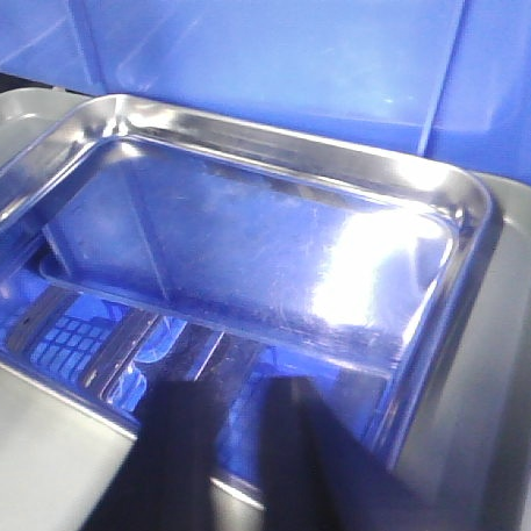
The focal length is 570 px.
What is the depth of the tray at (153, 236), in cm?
28.9
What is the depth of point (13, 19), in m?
0.353
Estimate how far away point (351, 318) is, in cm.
26.2
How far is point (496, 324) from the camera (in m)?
0.246
